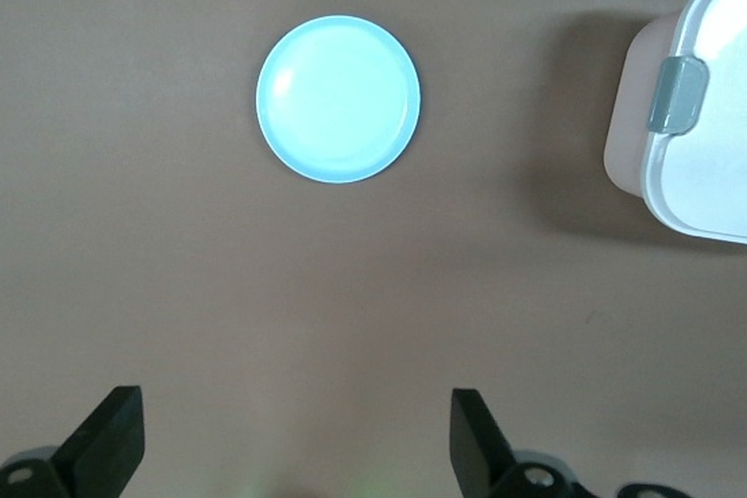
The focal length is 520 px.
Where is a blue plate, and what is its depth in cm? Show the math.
Position in the image: (339, 92)
Opposite edges: (338, 16), (338, 182)
Apparent span = 182 - 16 = 166 px
True span ~ 18.5 cm
Distance = focal length * true span / apparent span = 520 * 18.5 / 166 = 58.0 cm
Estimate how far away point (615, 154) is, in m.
0.573
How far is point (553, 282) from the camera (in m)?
0.646
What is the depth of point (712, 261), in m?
0.635
